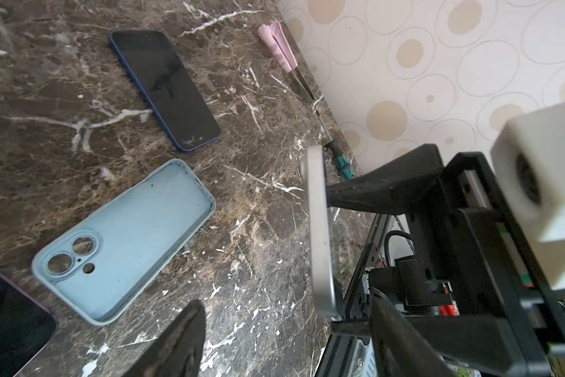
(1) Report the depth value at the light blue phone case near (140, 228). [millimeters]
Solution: 232
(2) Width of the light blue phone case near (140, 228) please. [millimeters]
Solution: 77
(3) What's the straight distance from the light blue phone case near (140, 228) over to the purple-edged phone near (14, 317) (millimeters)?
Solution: 93
